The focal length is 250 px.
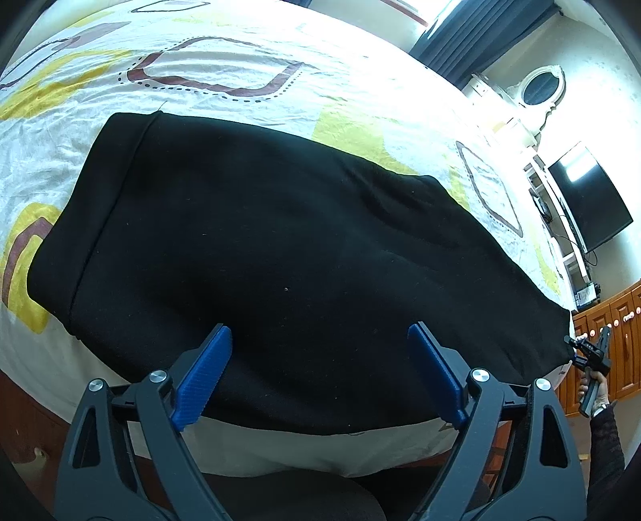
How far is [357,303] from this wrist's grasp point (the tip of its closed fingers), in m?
0.023

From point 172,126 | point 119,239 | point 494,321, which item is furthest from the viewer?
point 494,321

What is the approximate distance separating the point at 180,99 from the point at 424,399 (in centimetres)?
32.0

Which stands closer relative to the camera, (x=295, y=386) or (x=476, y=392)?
(x=476, y=392)

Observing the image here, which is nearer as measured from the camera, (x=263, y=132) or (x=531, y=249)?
(x=263, y=132)

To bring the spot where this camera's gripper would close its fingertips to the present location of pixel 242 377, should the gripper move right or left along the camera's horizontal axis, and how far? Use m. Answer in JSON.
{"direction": "left", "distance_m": 0.034}

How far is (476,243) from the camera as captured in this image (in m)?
0.234

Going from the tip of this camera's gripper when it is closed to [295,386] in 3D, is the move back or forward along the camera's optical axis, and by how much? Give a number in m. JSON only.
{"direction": "back", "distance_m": 0.026}

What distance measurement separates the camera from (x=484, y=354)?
0.560 ft

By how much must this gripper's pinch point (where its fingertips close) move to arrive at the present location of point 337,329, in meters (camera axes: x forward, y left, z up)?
(-0.009, -0.009, 0.000)

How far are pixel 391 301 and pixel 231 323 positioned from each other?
0.297ft

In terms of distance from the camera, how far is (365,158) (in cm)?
23.6

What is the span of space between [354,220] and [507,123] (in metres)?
2.534

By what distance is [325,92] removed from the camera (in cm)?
27.8

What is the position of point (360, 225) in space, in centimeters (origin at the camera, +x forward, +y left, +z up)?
(16.4, -2.8, 2.3)

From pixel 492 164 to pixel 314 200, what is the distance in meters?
0.680

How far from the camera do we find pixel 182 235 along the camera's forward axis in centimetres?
10.8

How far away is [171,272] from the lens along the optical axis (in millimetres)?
101

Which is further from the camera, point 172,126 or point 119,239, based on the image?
point 172,126

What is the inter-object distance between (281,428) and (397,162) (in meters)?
0.276

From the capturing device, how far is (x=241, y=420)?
0.311ft

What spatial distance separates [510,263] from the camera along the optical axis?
25.8 centimetres

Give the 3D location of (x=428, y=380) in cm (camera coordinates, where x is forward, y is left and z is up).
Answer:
(8.2, -4.3, -4.7)

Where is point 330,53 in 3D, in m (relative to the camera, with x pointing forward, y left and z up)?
(0.398, -0.024, 0.449)

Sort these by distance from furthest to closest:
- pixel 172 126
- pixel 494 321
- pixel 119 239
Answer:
pixel 494 321 → pixel 172 126 → pixel 119 239

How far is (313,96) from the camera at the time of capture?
25.9 cm

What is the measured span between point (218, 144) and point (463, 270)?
0.745ft
